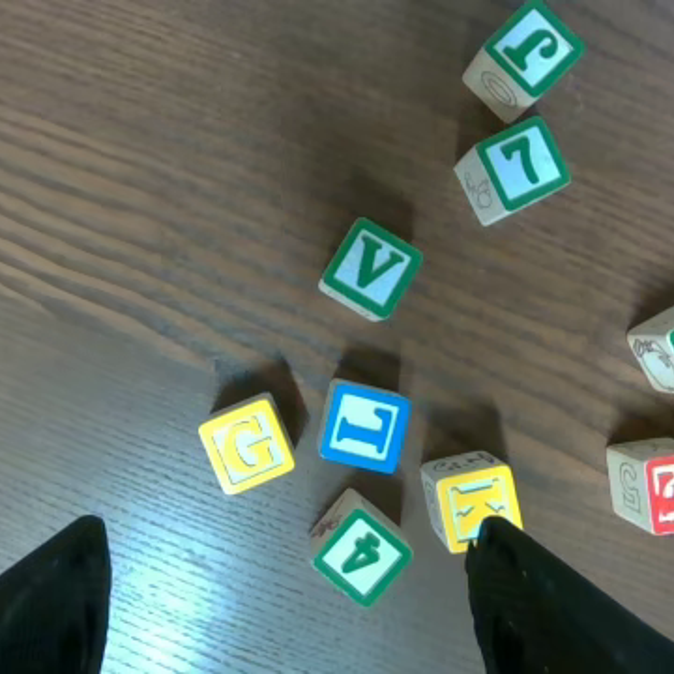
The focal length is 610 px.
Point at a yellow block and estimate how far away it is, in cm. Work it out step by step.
Location: (246, 440)
Endpoints: (211, 460), (284, 430)
Size in pixels = √((284 − 211)² + (460 − 430)²) = 79 px
True size ≈ 3.1 cm
Depth = focal length × true size / size in pixels = 610 × 3.1 / 79 = 23.9 cm
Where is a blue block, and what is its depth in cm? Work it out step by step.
Location: (366, 420)
Endpoints: (325, 418), (405, 436)
Size in pixels = √((405 − 325)² + (436 − 418)²) = 82 px
True size ≈ 3.2 cm
Depth = focal length × true size / size in pixels = 610 × 3.2 / 82 = 23.8 cm
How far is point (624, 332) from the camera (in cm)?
26.7
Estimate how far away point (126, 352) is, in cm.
26.8
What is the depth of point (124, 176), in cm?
26.8
